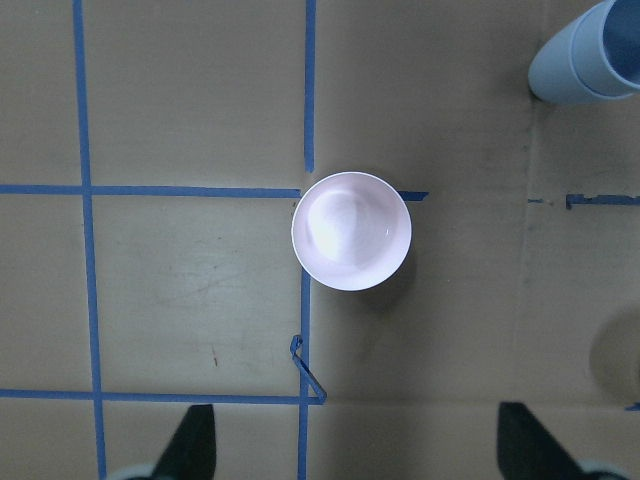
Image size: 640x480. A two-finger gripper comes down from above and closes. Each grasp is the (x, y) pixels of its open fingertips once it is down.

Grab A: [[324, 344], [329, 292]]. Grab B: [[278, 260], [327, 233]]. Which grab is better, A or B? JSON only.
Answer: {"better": "B", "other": "misses"}

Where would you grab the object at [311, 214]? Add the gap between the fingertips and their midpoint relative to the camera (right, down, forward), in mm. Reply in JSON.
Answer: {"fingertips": [[364, 222], [412, 205]], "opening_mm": 53, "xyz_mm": [67, -26, 484]}

